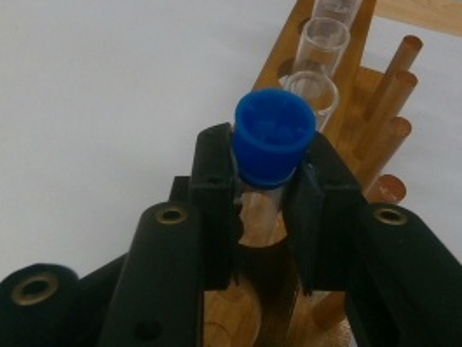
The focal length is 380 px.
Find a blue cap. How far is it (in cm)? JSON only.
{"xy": [274, 115], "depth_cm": 8.5}
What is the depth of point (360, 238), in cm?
6.8
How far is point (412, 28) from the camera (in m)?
0.31
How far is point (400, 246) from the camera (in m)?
0.06
